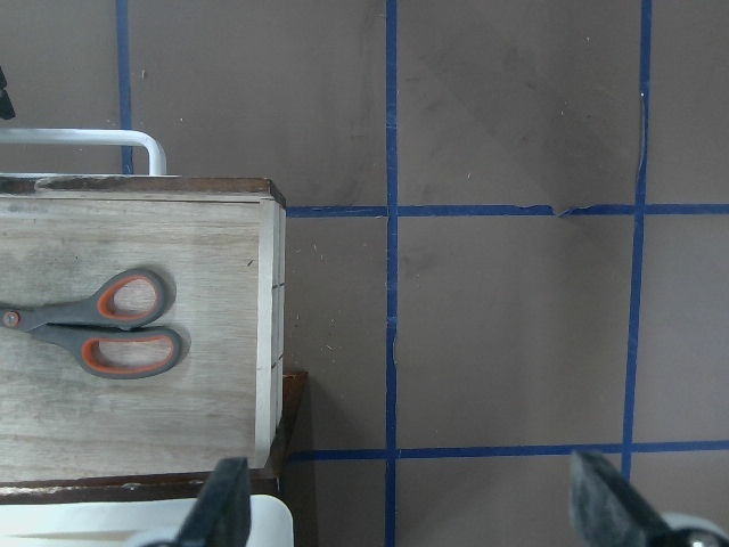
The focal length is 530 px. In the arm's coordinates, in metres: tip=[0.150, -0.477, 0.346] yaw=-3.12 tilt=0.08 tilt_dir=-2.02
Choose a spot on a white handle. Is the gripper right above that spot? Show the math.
White handle: at (122, 137)
Going straight down, the gripper lands at: (368, 318)
Offset right in the picture ≈ -0.164 m
Offset up in the picture ≈ 0.144 m
Picture right, in the arm's axes = (cos(yaw), sin(yaw)) = (cos(-3.12), sin(-3.12)) = (-1.000, -0.022)
Picture up, in the arm's axes = (-sin(yaw), cos(yaw)) = (0.022, -1.000)
Move = offset right × picture right + offset up × picture up = -0.164 × (-1.000, -0.022) + 0.144 × (0.022, -1.000) = (0.167, -0.140) m
New position = tip + move = (0.150, -0.477) + (0.167, -0.140) = (0.317, -0.617) m
Distance to move = √(0.167² + (-0.140)²) = 0.218 m
Lined up (within 0.02 m)? 0.218 ≥ 0.02, so no
